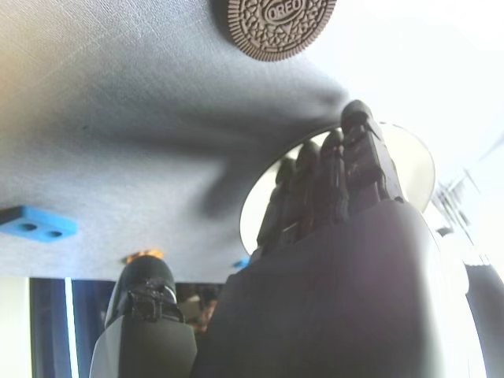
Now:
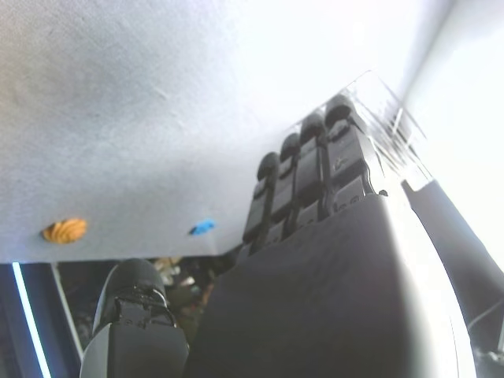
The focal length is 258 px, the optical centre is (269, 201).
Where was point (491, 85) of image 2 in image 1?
out of view
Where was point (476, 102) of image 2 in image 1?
out of view
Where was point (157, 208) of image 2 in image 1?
[222, 245]
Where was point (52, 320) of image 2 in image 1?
[88, 327]
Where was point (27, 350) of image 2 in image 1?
[63, 355]
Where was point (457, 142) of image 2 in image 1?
out of view
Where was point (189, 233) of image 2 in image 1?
[233, 266]
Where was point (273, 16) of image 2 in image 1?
[396, 115]
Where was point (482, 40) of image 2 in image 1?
out of view
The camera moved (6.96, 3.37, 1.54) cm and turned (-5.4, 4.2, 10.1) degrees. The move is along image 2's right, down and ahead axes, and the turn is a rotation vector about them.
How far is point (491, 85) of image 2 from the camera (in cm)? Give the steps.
Same point in image 1: out of view, so can't triangulate
Estimated depth ≈ 33.8 cm
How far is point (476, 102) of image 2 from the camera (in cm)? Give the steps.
Same point in image 1: out of view, so can't triangulate
Estimated depth ≈ 37.6 cm
